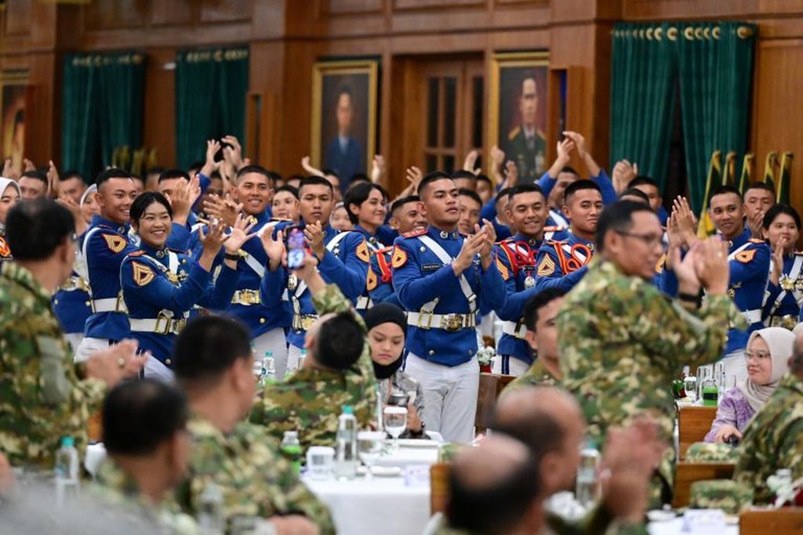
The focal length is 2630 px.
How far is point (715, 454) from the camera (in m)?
10.206
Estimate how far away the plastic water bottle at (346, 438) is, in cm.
1000.2
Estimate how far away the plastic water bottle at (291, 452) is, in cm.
976.2
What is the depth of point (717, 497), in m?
9.212
